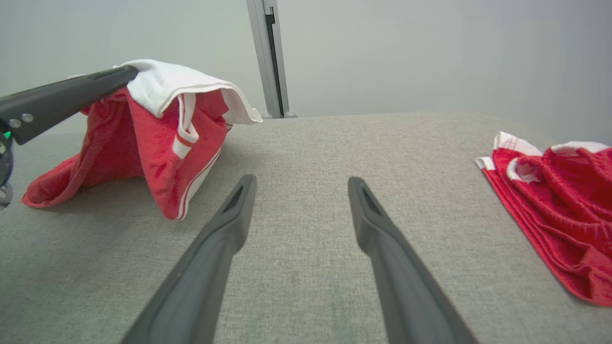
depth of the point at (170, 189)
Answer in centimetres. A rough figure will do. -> Approximately 17 centimetres.
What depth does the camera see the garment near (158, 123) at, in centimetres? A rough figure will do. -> Depth: 16 centimetres.
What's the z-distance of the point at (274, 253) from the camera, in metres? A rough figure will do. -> The camera is 0.18 metres from the point at (274, 253).
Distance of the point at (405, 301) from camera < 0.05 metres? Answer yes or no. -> No.
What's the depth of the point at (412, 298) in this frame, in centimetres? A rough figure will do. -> I'd say 6 centimetres.
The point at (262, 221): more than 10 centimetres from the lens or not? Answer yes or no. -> Yes.
